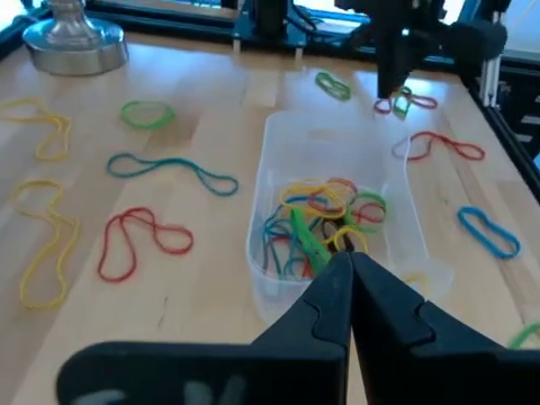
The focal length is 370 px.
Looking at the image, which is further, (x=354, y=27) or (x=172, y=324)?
(x=354, y=27)

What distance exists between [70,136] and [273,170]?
0.767ft

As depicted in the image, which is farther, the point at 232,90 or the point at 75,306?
the point at 232,90

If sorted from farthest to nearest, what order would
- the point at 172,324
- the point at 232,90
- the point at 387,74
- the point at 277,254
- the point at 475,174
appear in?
1. the point at 232,90
2. the point at 475,174
3. the point at 387,74
4. the point at 277,254
5. the point at 172,324

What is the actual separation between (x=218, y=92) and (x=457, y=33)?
0.321m

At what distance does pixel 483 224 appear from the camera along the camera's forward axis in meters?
0.375

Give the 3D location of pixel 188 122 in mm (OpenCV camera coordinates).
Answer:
(-101, -101, 469)

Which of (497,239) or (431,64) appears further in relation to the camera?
(431,64)

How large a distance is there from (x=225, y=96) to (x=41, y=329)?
36.0 centimetres

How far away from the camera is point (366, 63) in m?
0.641

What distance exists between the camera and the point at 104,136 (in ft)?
1.432

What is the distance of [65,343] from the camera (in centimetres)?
26.7

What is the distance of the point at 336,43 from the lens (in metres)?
0.634

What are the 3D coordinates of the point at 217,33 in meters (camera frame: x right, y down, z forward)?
(-0.088, -0.290, 0.636)

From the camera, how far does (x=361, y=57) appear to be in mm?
641

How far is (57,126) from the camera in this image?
0.444 metres

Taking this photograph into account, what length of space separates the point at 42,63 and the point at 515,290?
0.637 m

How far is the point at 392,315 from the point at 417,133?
482mm

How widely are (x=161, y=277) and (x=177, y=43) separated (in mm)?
465

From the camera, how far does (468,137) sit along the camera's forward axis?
495 millimetres

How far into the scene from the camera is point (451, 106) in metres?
0.556

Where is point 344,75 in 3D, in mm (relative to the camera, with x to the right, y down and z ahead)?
(126, -211, 600)

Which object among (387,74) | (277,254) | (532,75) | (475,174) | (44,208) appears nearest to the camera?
(277,254)
